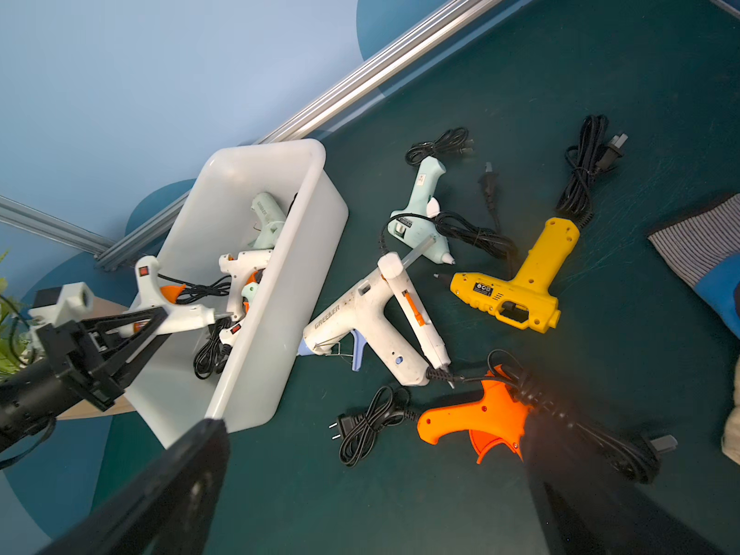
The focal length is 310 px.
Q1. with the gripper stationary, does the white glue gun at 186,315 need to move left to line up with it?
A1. No.

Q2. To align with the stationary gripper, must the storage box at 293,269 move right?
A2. Yes.

